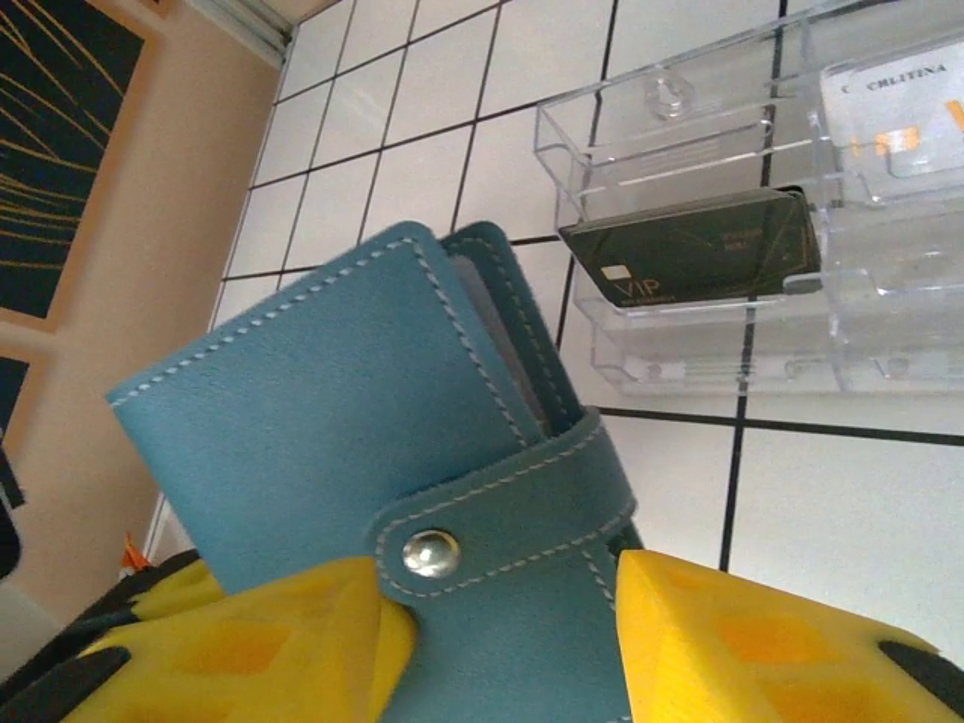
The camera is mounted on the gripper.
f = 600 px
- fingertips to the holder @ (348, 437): 3.5 centimeters
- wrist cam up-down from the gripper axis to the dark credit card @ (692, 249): up 1.1 centimeters
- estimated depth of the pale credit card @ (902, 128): 18.0 centimeters
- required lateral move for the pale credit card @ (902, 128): right
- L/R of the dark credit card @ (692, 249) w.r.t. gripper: right
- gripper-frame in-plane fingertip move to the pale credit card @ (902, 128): right 12.6 centimeters / up 5.7 centimeters
